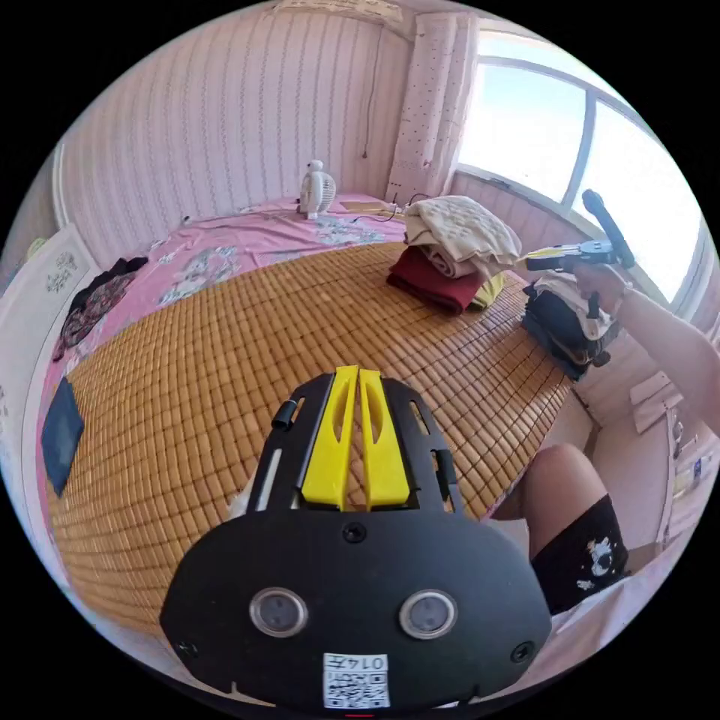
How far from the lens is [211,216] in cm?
116.3

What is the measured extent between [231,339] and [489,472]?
67.2 centimetres

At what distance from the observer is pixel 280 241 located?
32.91 inches

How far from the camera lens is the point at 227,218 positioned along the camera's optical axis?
3.592 feet

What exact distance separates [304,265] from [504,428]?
2.652ft

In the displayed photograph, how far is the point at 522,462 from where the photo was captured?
0.36 meters

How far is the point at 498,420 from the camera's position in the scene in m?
0.41

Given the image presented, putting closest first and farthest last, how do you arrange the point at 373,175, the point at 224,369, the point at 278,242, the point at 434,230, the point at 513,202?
1. the point at 224,369
2. the point at 434,230
3. the point at 278,242
4. the point at 513,202
5. the point at 373,175

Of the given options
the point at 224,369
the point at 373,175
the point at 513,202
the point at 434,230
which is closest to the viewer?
the point at 224,369

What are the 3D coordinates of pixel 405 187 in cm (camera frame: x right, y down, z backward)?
(42.4, -175.3, -160.0)

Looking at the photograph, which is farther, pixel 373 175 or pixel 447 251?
pixel 373 175

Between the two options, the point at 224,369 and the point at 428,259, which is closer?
the point at 224,369

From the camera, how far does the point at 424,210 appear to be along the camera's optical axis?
55.5 centimetres

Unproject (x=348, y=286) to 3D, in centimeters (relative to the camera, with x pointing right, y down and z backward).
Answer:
(-4.4, -25.4, -64.9)

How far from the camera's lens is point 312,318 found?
550mm

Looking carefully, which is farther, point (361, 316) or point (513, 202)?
point (513, 202)

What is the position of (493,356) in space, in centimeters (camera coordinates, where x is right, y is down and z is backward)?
(36.9, -2.7, -52.4)

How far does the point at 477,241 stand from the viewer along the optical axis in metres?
0.51

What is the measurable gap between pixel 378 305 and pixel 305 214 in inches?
36.20

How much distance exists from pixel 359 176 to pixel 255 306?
2003 mm

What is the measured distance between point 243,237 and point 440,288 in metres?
1.00

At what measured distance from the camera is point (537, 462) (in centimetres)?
36.0

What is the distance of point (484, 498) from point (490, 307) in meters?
0.62
